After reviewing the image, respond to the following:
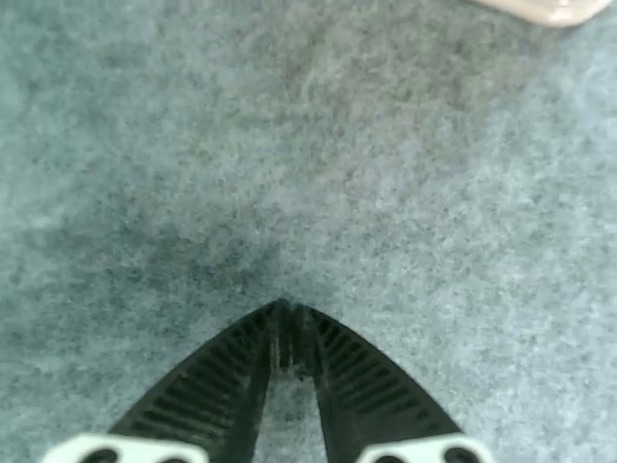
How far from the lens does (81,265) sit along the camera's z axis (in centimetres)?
15.2

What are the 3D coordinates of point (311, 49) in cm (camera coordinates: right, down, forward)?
(0.3, -6.1, 15.2)

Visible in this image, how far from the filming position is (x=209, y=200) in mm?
152

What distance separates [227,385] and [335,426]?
2.4 centimetres

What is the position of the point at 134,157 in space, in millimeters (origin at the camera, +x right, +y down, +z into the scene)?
(-59, -24, 152)

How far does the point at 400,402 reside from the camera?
3.41 inches

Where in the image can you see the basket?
[541,9]

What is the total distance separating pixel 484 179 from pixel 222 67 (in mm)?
98

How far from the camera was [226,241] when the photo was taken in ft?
0.50

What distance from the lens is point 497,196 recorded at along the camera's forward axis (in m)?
0.15

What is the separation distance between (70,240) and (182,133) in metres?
0.05

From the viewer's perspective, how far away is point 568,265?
149 mm

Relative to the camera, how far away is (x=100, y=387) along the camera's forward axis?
15.3 centimetres

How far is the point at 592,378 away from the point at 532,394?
0.069 ft

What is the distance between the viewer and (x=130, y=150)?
0.15 metres
